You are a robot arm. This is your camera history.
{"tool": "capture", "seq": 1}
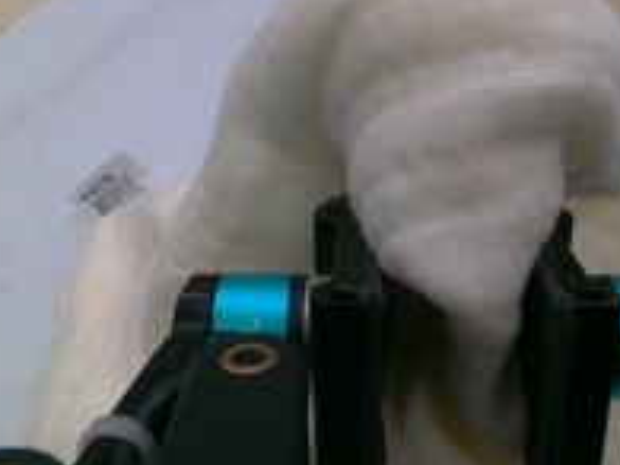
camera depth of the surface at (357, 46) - 9 cm
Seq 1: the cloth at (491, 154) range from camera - 9 cm
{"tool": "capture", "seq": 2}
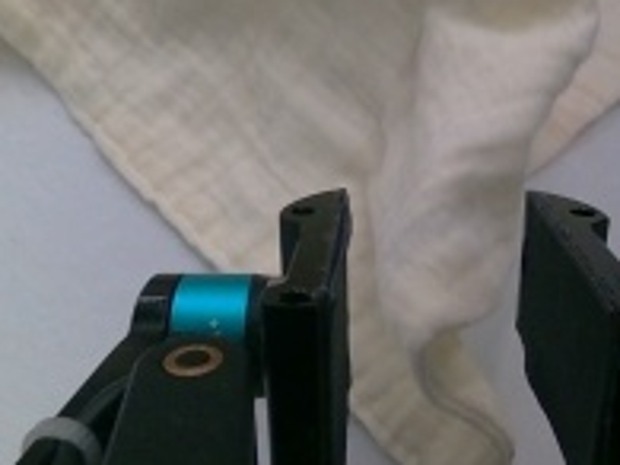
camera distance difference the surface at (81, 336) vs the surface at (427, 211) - 3 cm
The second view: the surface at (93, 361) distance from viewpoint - 17 cm
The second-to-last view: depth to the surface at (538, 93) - 8 cm
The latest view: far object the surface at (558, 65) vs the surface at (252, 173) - the surface at (252, 173)
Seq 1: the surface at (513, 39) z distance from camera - 8 cm
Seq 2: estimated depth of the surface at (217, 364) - 7 cm
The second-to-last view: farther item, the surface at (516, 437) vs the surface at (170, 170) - the surface at (170, 170)
